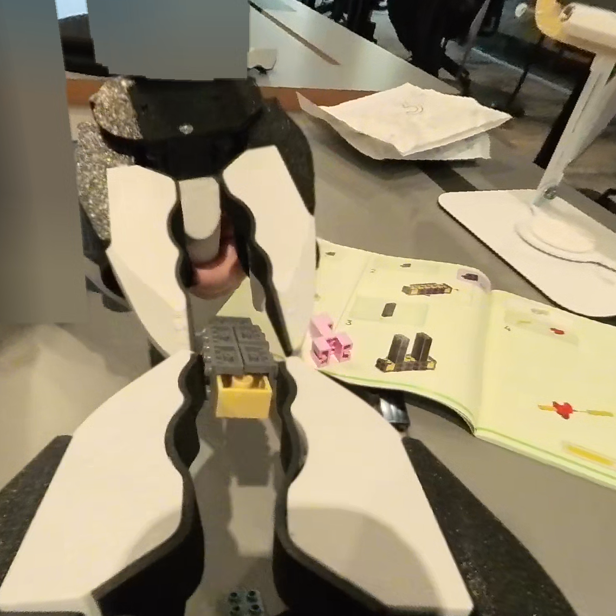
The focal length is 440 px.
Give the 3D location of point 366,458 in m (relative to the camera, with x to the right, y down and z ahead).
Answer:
(0.011, 0.031, 0.087)

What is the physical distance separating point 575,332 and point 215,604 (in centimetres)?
34.7

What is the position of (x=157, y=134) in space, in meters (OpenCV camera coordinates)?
(-0.064, -0.069, 0.189)

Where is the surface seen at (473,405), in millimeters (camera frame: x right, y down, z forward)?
(102, 65, 288)

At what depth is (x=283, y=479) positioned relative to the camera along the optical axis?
22.6 centimetres

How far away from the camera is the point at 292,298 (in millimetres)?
155

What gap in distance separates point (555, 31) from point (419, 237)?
21.4 cm

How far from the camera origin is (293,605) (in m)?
0.07

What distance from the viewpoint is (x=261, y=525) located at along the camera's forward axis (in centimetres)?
20.1

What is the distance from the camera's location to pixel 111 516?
6.5 centimetres

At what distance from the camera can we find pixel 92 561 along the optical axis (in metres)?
0.06

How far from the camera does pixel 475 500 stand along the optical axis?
8.0 centimetres

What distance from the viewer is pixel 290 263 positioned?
0.16 m

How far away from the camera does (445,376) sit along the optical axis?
0.29 meters

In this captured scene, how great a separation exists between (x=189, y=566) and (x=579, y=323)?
0.41 meters
